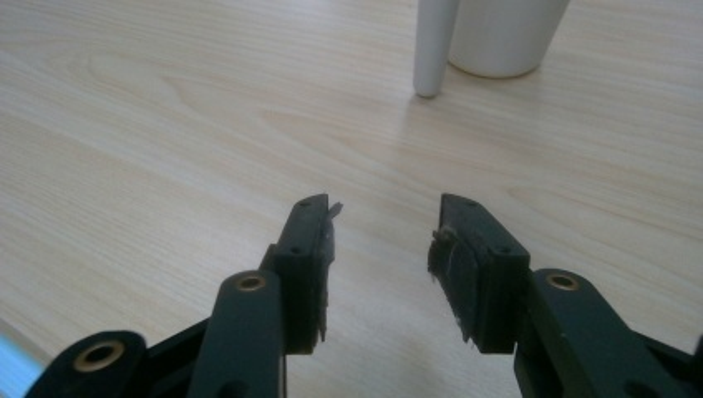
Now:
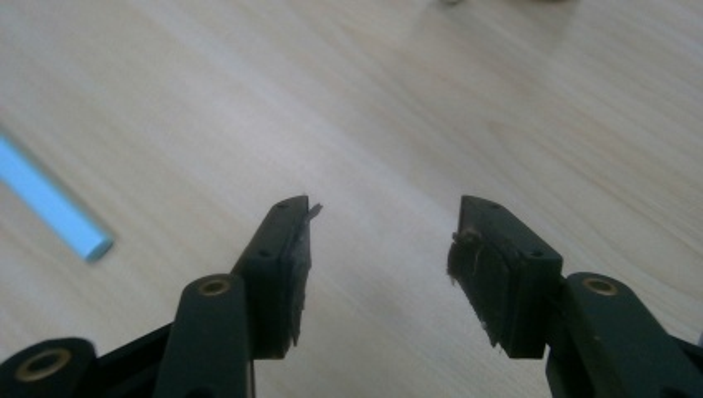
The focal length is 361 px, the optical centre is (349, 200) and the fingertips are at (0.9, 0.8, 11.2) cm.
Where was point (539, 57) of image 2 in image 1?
[528, 122]
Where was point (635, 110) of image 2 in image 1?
[643, 146]
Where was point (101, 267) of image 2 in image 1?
out of view
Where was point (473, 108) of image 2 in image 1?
[486, 180]
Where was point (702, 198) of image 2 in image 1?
out of view
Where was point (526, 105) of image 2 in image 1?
[536, 166]
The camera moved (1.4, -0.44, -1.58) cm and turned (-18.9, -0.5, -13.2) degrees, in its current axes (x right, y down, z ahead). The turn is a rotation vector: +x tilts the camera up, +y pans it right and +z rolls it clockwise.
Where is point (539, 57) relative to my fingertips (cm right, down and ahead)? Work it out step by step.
Same point in image 1: (528, 122)
Lens distortion: small
With the camera's turn undone = (528, 122) rotated by (18.9, 0.5, 13.2) degrees = (583, 35)
Parallax in x = 583 − 539 = 44 px
Pixels from centre = 583 − 349 = 234 px
Depth = (focal length × move right − pixels from centre × move ahead) / parallax = (361 × 1.4 − 234 × (-1.58)) / 44 = (505.4 − (-369.72)) / 44 = 875.12 / 44 = 19.9 cm
Right of the camera ≈ 10.6 cm
Down from the camera ≈ -8.0 cm
From the fingertips = (right, down, depth) − fingertips = (10.6, -8.0, 19.9) − (0.9, 0.8, 11.2) = (9.7, -8.8, 8.7) cm
Between the fingers? no
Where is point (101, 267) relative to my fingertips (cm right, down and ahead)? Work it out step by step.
Same point in image 1: out of view, so can't triangulate
Depth by eye ≈ 15.7 cm
Right of the camera = (x − centre x) × depth / focal length = (101 − 349) × 15.7 / 361 = -10.8 cm
Down from the camera = (y − centre y) × depth / focal length = (267 − 200) × 15.7 / 361 = 2.9 cm
From the fingertips = (right, down, depth) − fingertips = (-10.8, 2.9, 15.7) − (0.9, 0.8, 11.2) = (-11.7, 2.1, 4.5) cm
Between the fingers? no
